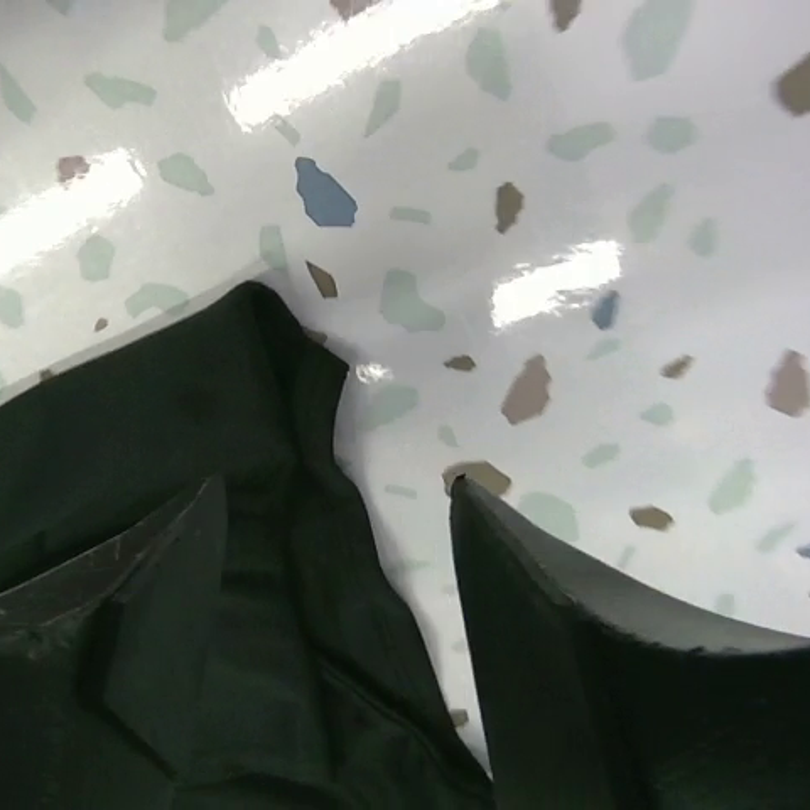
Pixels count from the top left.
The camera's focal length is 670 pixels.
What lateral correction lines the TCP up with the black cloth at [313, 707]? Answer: 10 millimeters to the left
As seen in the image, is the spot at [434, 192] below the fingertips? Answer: no
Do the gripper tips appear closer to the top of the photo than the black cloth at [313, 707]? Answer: yes
